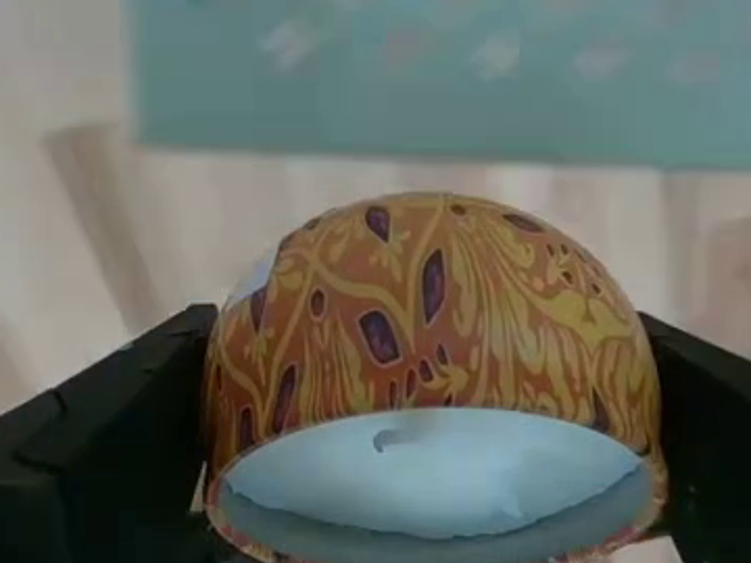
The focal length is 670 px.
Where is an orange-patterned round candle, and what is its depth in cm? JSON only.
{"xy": [432, 378], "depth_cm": 6.9}
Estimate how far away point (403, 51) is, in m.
0.25
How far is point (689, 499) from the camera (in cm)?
8.4
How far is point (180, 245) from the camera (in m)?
0.28
